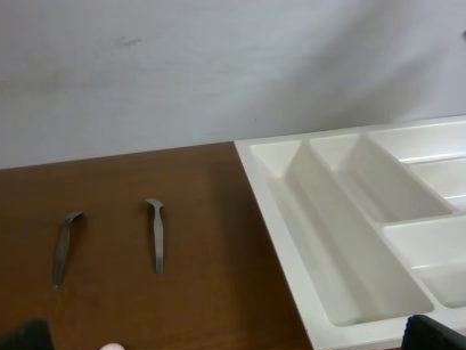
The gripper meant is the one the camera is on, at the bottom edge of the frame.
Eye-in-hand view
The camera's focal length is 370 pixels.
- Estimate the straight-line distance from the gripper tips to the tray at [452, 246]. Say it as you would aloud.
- three hundred twenty millimetres
